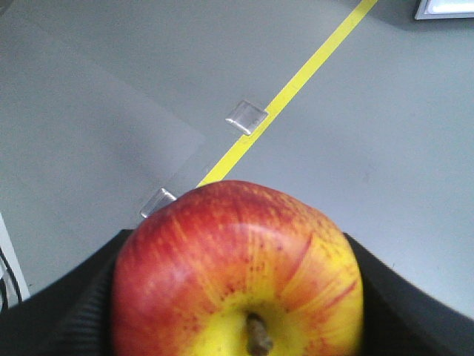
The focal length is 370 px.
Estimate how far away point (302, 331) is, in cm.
9.0
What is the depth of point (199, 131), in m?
1.356
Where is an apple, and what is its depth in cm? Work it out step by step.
Position in the image: (238, 270)
Endpoints: (115, 268), (358, 268)
Size in pixels = 358 - 115 = 243 px
True size ~ 6.3 cm
Depth = focal length * true size / size in pixels = 370 * 6.3 / 243 = 9.6 cm
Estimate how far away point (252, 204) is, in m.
0.099
